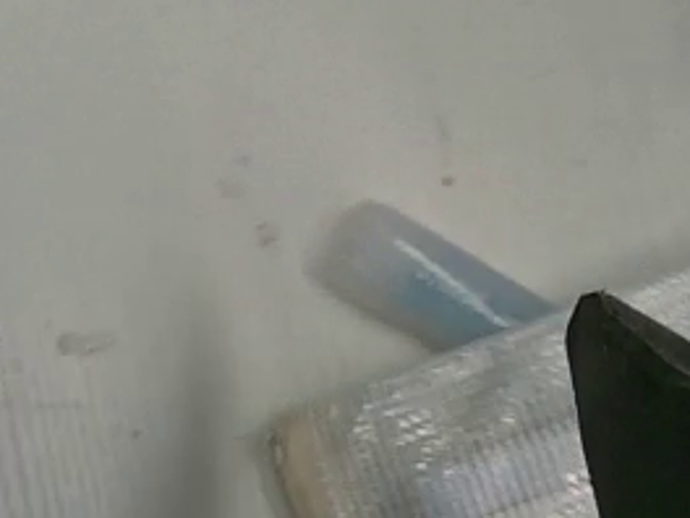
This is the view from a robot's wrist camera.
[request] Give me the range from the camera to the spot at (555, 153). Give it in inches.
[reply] 10.4 in
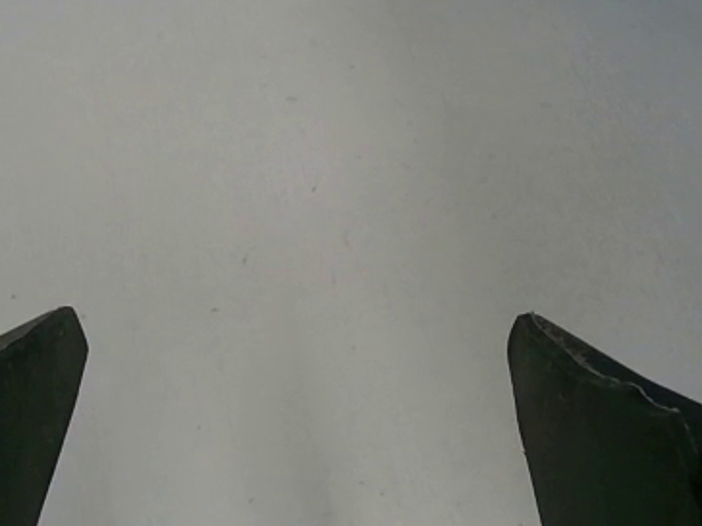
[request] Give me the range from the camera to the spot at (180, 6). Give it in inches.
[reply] 19.1 in
